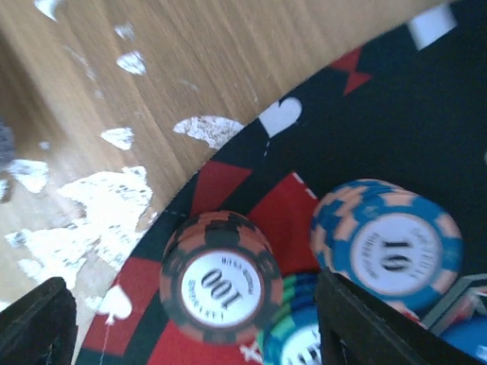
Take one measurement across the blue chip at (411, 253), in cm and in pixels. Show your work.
Actual size ≈ 4.1 cm
Edge pixels: (349, 214), (454, 280)
Size in the image = √((454 − 349)² + (280 − 214)²) = 124 px
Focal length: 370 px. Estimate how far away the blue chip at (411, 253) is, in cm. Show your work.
Depth = focal length × actual size ÷ size in the image = 370 × 4.1 ÷ 124 = 12.2 cm
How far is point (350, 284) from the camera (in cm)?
8.4
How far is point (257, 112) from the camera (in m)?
0.133
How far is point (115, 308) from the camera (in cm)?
14.5
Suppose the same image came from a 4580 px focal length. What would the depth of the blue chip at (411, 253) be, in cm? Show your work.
Depth = focal length × actual size ÷ size in the image = 4580 × 4.1 ÷ 124 = 151.4 cm
